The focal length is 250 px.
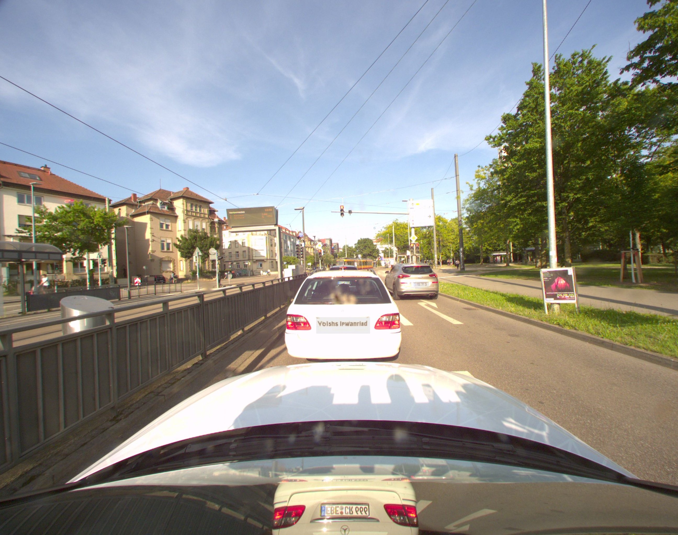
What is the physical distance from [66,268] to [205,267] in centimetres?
1996

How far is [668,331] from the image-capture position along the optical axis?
4481mm

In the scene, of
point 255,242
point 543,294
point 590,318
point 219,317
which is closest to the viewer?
point 219,317

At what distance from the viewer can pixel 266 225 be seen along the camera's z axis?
8.83 m

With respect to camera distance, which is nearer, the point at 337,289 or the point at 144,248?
the point at 337,289

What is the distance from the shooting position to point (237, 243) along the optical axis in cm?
7702

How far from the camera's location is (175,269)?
4759cm

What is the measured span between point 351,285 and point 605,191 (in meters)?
16.6

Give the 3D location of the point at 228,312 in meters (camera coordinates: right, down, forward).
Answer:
(-2.10, 0.83, 4.64)

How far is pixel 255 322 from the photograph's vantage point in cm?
601

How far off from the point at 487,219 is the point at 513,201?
11195 mm

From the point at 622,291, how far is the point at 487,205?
53.7ft

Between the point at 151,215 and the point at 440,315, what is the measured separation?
52677 mm

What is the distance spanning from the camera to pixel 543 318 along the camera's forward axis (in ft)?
20.8

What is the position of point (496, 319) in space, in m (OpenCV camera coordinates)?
(4.17, 1.44, 6.95)

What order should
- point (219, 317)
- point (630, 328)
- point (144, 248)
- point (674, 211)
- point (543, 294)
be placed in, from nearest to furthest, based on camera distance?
point (219, 317)
point (630, 328)
point (543, 294)
point (674, 211)
point (144, 248)

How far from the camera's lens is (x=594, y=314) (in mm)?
5962

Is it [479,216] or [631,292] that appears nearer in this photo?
[631,292]

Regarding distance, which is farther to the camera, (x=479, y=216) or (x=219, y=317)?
(x=479, y=216)

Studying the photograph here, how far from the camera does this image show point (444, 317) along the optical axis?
7.30m

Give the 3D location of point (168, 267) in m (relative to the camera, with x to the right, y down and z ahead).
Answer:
(-32.25, 0.23, 46.66)

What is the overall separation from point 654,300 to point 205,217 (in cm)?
5855

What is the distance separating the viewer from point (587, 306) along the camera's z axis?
641 centimetres
